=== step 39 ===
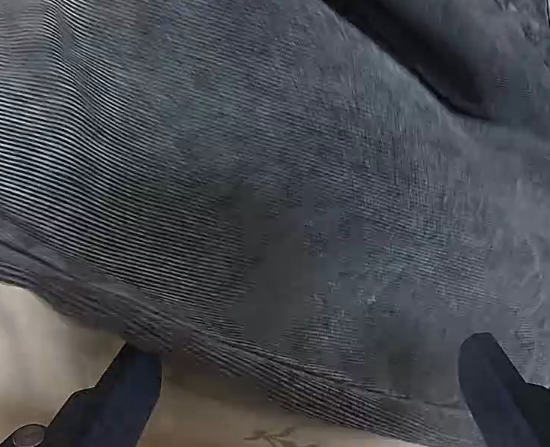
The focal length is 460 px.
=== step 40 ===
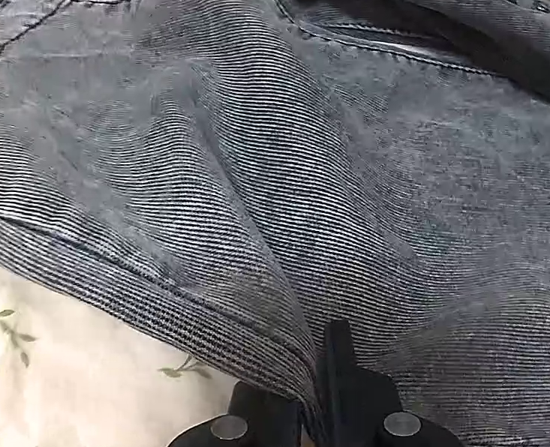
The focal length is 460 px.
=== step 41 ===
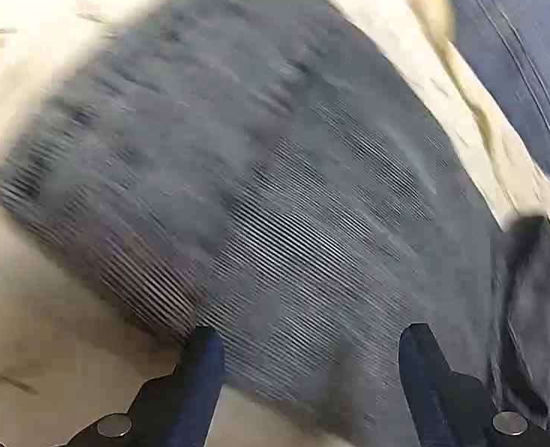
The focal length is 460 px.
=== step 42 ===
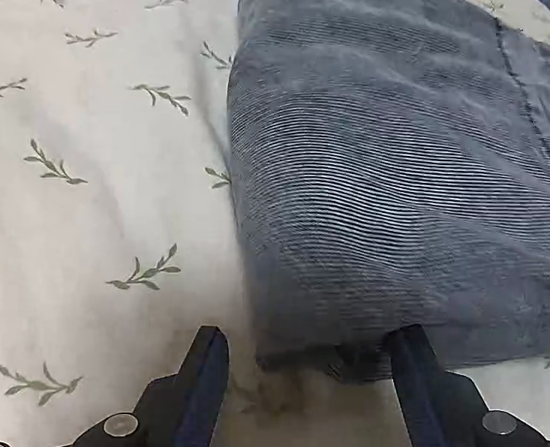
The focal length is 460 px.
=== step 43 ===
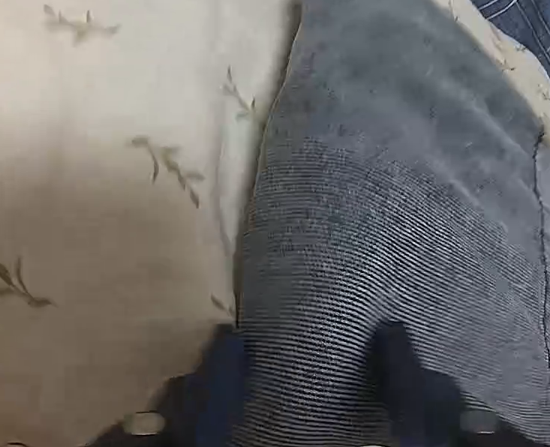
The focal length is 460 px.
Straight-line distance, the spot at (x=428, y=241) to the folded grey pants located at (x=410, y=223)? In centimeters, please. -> 1.0cm
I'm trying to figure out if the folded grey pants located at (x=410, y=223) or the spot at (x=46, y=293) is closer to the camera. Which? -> the spot at (x=46, y=293)
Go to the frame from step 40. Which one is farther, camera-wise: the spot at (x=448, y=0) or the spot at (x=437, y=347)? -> the spot at (x=448, y=0)
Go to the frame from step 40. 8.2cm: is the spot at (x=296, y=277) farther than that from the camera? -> yes
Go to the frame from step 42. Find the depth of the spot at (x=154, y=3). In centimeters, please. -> 26.0cm
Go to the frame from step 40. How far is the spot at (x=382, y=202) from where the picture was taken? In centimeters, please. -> 16.6cm
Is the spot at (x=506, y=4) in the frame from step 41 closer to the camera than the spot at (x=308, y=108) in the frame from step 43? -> no
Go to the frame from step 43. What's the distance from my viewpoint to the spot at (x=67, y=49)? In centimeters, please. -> 12.4cm
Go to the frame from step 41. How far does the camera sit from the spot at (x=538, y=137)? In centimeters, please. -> 51.3cm
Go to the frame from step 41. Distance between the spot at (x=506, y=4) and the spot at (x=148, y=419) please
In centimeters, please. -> 55.2cm
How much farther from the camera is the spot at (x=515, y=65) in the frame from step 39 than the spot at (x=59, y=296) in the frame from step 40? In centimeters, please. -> 5.9cm
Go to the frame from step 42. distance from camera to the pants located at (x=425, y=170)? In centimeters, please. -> 14.9cm
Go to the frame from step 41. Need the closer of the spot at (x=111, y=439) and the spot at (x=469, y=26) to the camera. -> the spot at (x=111, y=439)
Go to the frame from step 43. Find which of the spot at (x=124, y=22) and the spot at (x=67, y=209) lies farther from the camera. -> the spot at (x=124, y=22)
